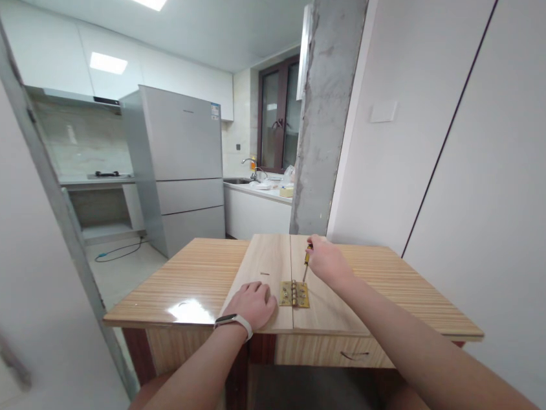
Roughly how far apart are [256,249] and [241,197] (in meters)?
1.130

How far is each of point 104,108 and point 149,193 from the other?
1114mm

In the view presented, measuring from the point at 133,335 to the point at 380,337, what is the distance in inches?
23.04

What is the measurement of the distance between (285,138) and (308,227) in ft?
4.889

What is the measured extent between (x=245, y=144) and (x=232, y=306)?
245.1 centimetres

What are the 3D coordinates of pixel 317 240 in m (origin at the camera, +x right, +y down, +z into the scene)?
(0.101, 0.106, 0.444)

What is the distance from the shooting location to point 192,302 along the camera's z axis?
528 millimetres

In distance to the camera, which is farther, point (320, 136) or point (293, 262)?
point (320, 136)

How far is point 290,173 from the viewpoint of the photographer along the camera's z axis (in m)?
1.697

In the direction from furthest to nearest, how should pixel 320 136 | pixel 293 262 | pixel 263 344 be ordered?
pixel 320 136 → pixel 293 262 → pixel 263 344

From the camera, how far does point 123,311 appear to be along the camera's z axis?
0.516 m

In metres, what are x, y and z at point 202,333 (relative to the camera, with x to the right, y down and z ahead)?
(-0.169, 0.410, 0.496)

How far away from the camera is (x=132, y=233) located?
8.036 ft

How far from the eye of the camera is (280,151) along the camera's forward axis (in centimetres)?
221.5

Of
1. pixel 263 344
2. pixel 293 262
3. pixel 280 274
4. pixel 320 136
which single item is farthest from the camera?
pixel 320 136

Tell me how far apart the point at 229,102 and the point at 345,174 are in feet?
7.272

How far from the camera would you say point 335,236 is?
3.707 feet

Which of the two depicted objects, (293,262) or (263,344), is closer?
(263,344)

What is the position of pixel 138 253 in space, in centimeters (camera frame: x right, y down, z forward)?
(-140.1, 67.8, 221.5)

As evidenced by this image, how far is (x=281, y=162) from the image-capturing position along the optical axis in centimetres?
228.1

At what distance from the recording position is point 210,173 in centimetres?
175.5

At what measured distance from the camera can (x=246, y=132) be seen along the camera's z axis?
2455mm
